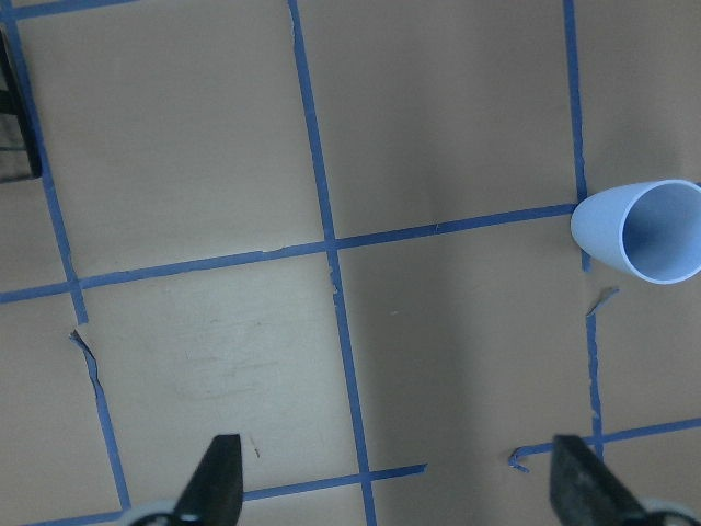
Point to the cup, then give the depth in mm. (601, 229), 407 millimeters
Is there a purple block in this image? nope
